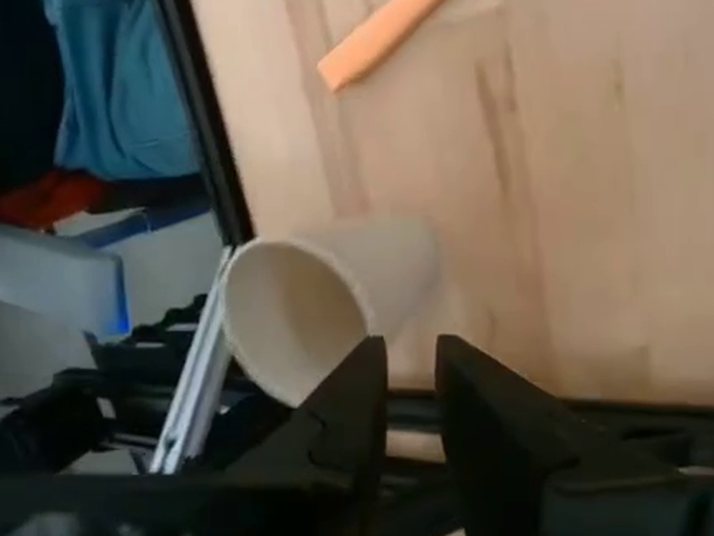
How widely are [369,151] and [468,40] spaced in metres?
0.083

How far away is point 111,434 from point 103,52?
399 millimetres

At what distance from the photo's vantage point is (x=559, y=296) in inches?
11.33

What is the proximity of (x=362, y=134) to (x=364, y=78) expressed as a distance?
1.24 inches

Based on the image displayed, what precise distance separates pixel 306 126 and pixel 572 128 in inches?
6.20

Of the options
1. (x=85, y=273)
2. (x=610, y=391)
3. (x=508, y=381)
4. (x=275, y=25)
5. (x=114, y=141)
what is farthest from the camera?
(x=114, y=141)

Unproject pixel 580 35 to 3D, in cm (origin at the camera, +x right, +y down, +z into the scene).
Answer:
(10.3, -10.7, 24.2)

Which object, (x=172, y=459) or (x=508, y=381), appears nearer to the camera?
(x=508, y=381)

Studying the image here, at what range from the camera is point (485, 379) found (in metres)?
0.082

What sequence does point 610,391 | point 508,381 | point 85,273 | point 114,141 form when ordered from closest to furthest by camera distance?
point 508,381, point 610,391, point 85,273, point 114,141

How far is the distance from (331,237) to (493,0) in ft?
0.458

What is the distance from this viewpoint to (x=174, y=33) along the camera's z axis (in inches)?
14.29

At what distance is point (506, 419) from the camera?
0.069 meters

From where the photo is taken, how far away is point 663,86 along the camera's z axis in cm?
23.2

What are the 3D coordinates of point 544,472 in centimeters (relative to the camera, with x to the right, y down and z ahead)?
(2.1, 2.2, 5.8)

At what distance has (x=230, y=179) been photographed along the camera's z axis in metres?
0.375

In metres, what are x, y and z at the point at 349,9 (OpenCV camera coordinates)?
(-0.004, -0.142, 0.294)

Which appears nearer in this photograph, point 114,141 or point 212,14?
point 212,14

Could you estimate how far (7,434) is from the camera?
44.9 cm

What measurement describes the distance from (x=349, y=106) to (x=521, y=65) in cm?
10.1

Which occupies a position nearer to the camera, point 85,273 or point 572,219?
point 572,219

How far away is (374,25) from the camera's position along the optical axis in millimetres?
285

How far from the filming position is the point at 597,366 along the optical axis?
0.290 m
